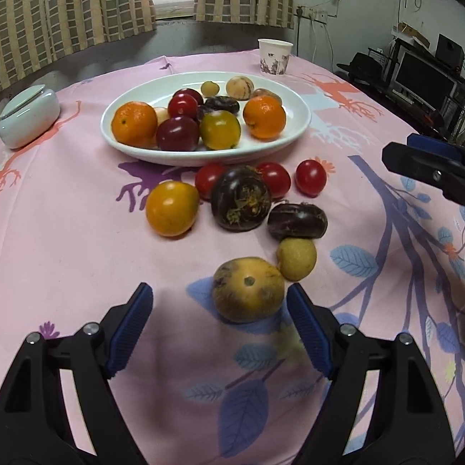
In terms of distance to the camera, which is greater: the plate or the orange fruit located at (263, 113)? The plate.
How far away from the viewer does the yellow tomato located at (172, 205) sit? 141 millimeters.
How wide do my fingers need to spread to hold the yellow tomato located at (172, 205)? 36 millimeters.
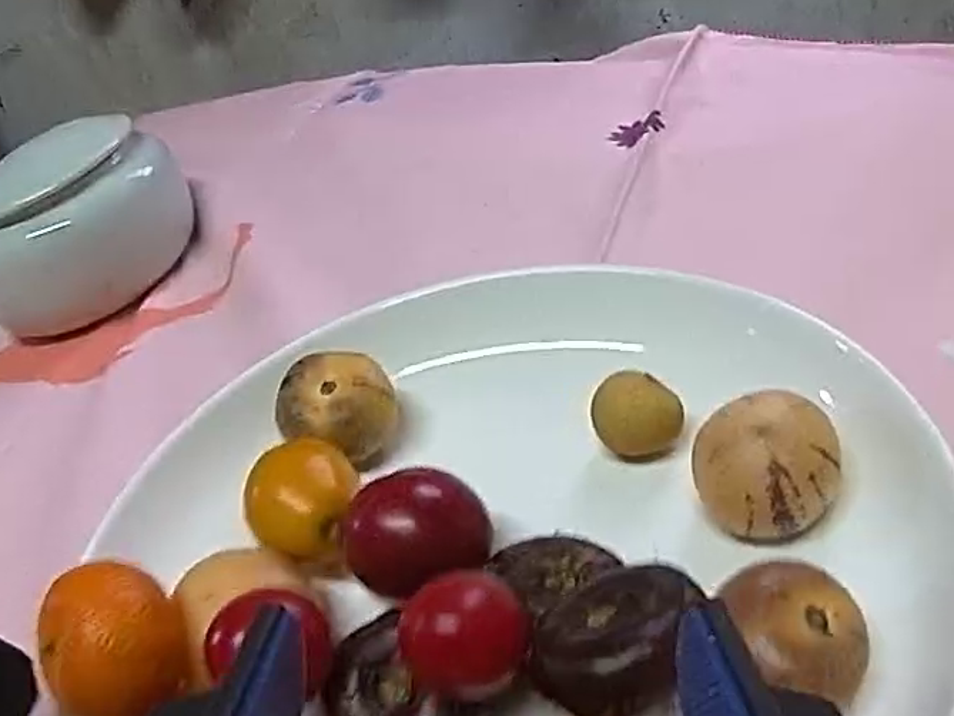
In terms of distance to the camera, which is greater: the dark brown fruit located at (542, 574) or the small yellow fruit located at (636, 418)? The small yellow fruit.
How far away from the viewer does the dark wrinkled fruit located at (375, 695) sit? 200 millimeters.
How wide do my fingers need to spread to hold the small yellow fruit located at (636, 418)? 29 millimeters.
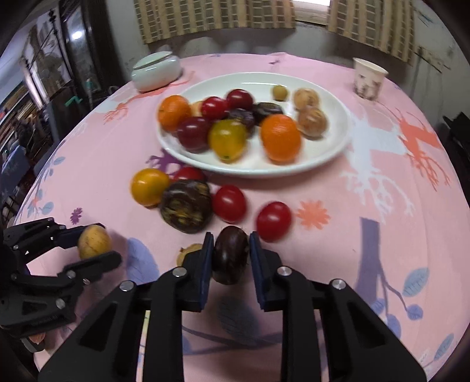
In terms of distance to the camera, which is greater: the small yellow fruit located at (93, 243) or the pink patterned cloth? The pink patterned cloth.
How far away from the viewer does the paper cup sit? 224 millimeters.
